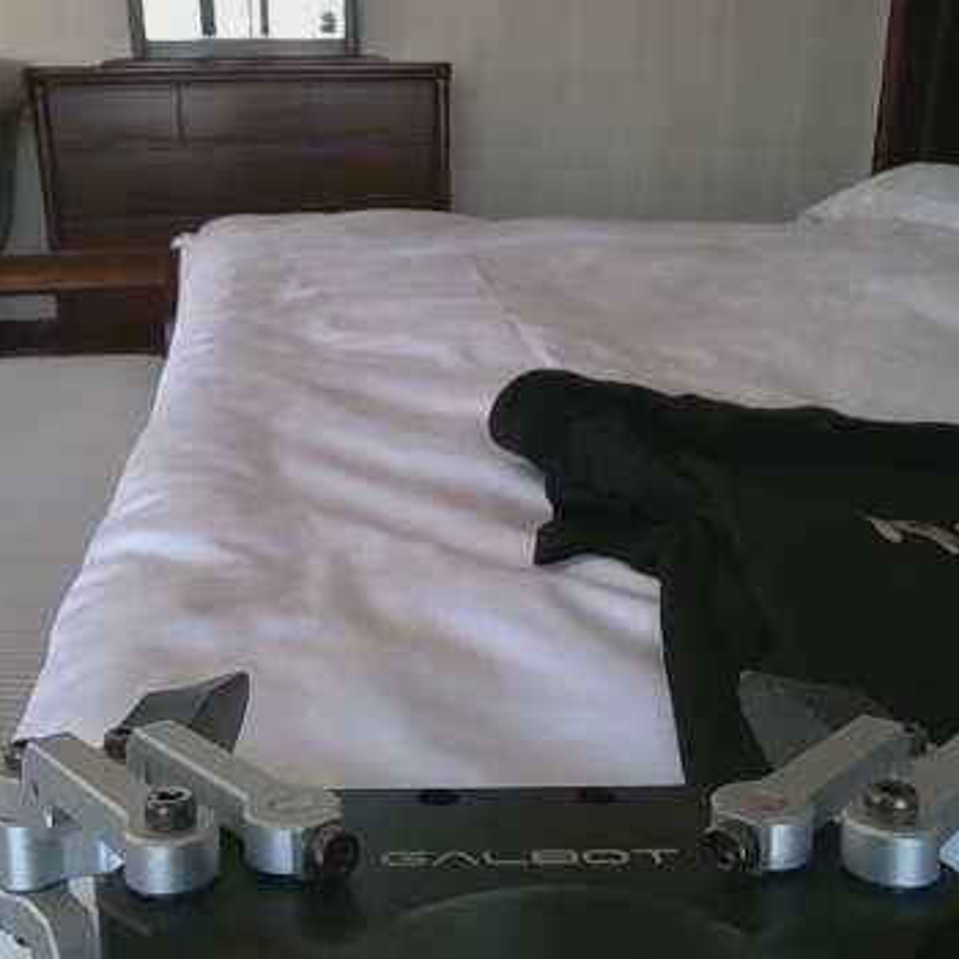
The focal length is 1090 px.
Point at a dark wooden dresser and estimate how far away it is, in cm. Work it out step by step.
Pixel: (149, 146)
Edge pixels: (42, 161), (446, 135)
Size in the image = sqrt((446 - 42)^2 + (161 - 135)^2) = 405 px
Physical size ≈ 112.7 cm
Depth = focal length * physical size / size in the image = 1090 * 112.7 / 405 = 303.3 cm
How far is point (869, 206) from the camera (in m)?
1.83
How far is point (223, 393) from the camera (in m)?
0.78
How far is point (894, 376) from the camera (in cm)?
79.9
